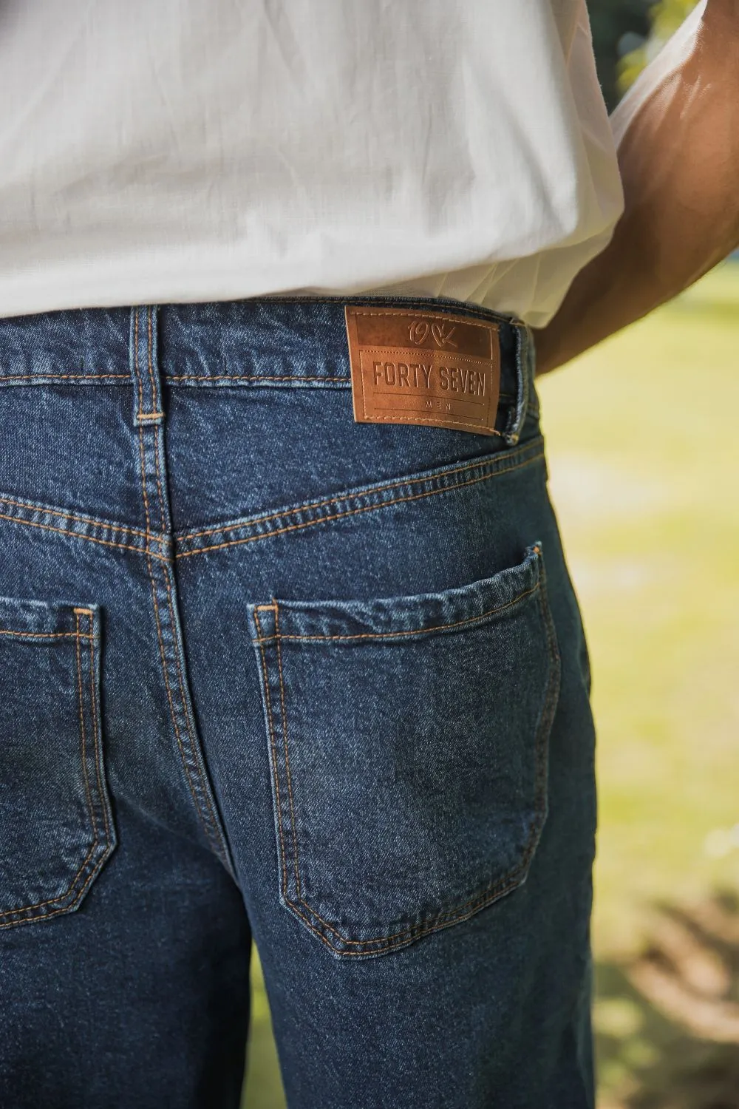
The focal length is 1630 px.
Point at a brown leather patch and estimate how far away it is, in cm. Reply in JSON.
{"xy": [423, 368], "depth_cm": 74.0}
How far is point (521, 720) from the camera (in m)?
0.777
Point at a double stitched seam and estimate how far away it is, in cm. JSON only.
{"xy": [157, 614], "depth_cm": 73.1}
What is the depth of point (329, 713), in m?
0.731
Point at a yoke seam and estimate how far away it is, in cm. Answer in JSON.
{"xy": [355, 509], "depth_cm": 72.9}
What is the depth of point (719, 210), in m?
0.897
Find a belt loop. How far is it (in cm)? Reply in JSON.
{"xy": [521, 383], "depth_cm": 78.7}
